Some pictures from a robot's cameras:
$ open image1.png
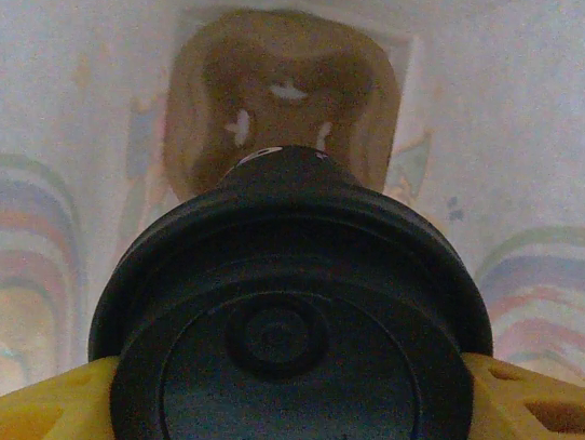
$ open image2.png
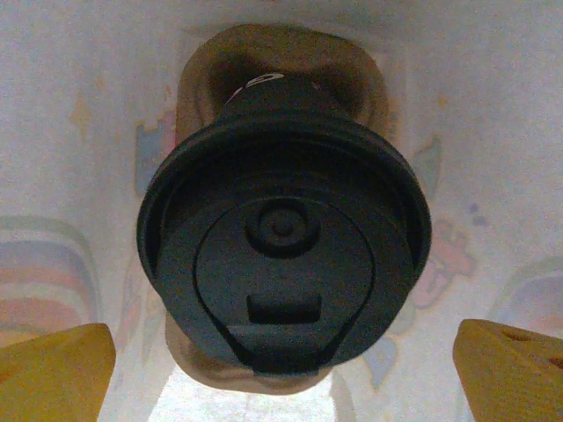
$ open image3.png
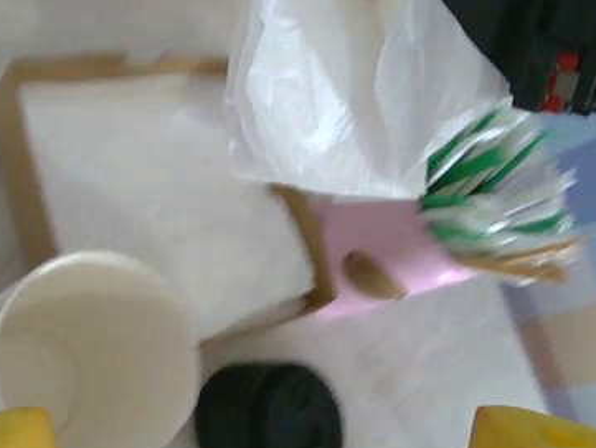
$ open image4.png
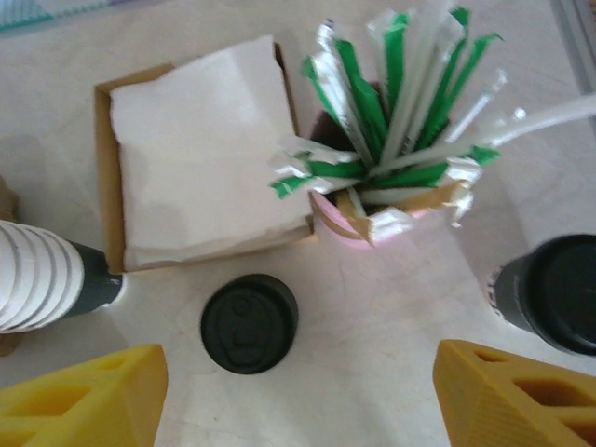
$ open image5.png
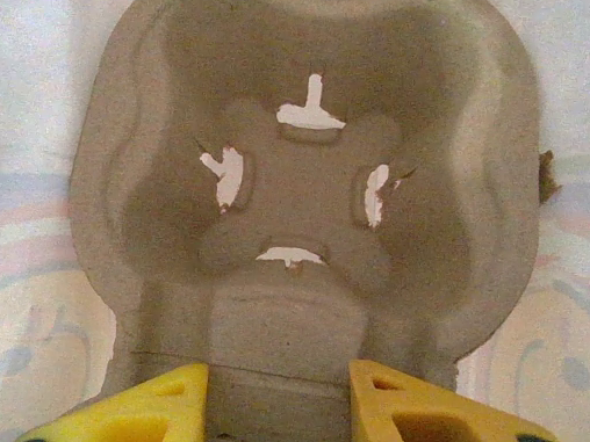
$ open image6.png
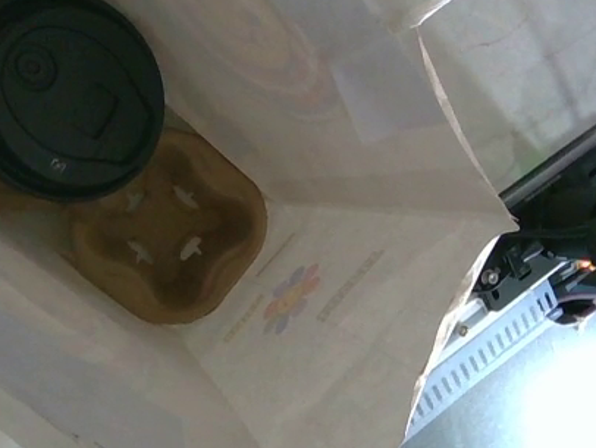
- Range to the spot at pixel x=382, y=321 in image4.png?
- 38.0 centimeters
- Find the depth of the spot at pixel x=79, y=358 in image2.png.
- 8.0 centimeters
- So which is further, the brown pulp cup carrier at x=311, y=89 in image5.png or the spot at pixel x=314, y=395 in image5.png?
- the brown pulp cup carrier at x=311, y=89 in image5.png
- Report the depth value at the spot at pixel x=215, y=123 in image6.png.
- 33.1 centimeters
